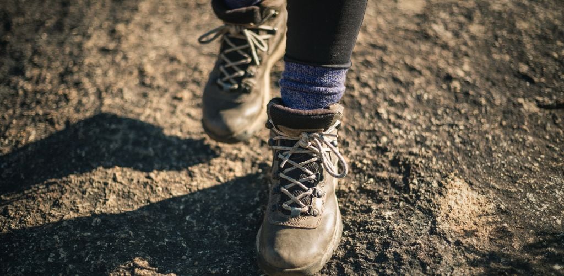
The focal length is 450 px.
The distance separating the blue knit sock near (311, 86) and the boot tongue near (294, 129) is roughly 2.3 inches.
The depth of the white shoelace near (317, 155) is 23.0 inches.
In the real scene, the point at (499, 119) and the white shoelace near (317, 155) are separated by 14.1 inches, point to point.
Looking through the camera, the blue knit sock near (311, 86) is about 22.1 inches away.
